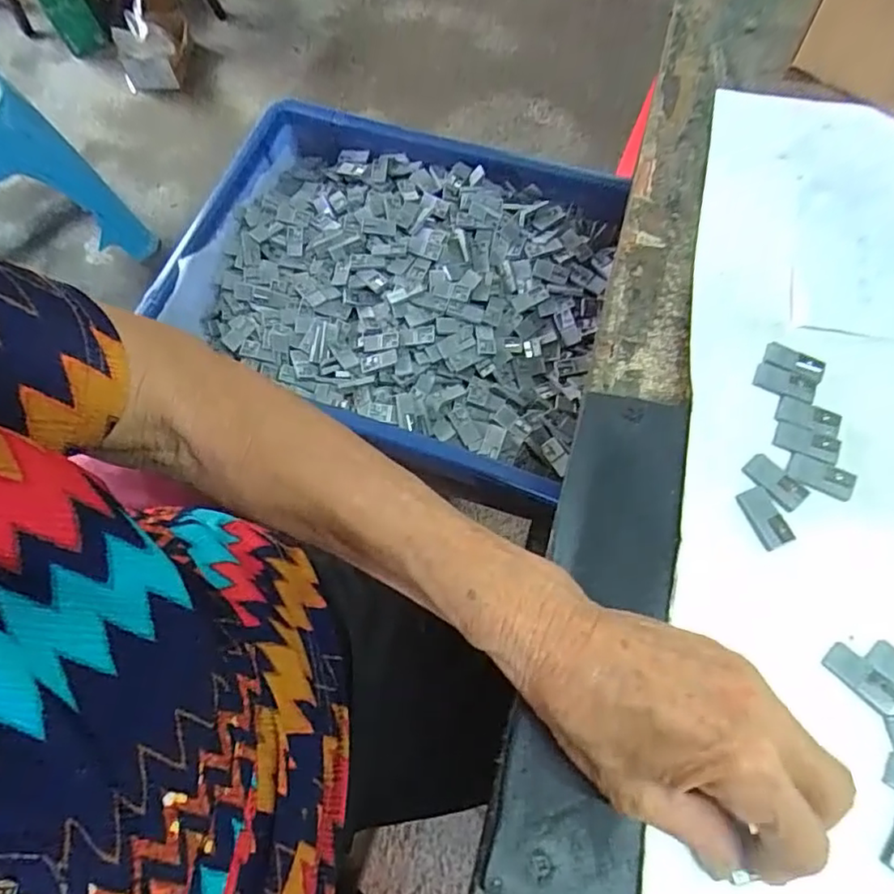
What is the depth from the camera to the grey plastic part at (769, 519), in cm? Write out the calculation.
Opposite edges: (747, 489), (782, 546)
Physical span across the line of sight ≈ 3.0 cm
Span in the image = sqrt((782 - 747)^2 + (546 - 489)^2) = 67 px
Focal length ≈ 590 px
Depth = focal length * physical span / span in the image = 590 * 3.0 / 67 = 26.4 cm
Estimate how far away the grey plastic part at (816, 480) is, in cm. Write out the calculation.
Opposite edges: (787, 463), (853, 489)
Physical span across the line of sight ≈ 3.3 cm
Span in the image = sqrt((853 - 787)^2 + (489 - 463)^2) = 71 px
Depth = focal length * physical span / span in the image = 590 * 3.3 / 71 = 27.4 cm
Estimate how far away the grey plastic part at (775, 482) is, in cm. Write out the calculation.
Opposite edges: (750, 459), (801, 503)
Physical span across the line of sight ≈ 3.1 cm
Span in the image = sqrt((801 - 750)^2 + (503 - 459)^2) = 67 px
Depth = focal length * physical span / span in the image = 590 * 3.1 / 67 = 27.3 cm
